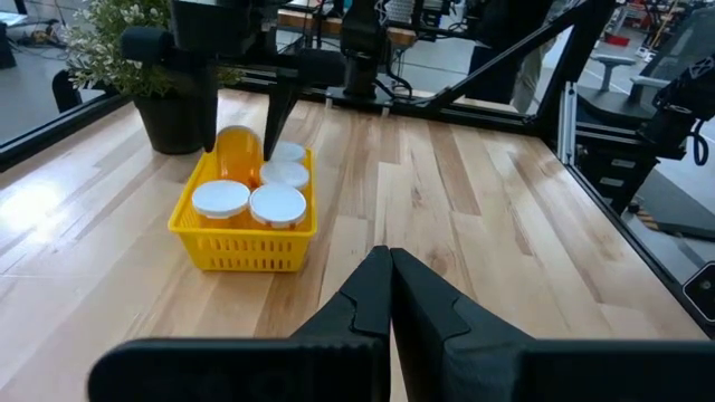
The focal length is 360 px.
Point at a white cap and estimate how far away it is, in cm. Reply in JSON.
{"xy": [219, 199], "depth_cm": 28.8}
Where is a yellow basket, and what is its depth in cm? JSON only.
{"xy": [254, 250], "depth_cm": 29.9}
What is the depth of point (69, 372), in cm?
23.0
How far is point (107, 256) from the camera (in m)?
0.312
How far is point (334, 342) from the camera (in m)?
0.035
